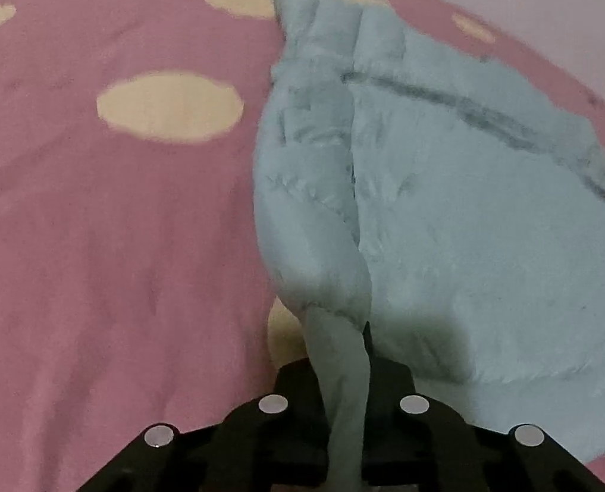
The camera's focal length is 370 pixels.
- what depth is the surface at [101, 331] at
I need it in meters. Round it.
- 0.14 meters
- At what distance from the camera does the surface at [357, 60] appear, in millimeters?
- 307 millimeters
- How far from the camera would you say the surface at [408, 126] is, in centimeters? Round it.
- 27 centimeters
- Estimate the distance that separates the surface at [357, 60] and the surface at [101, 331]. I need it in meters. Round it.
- 0.30 meters
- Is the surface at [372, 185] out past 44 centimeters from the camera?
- No
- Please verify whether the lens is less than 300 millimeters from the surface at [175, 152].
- Yes
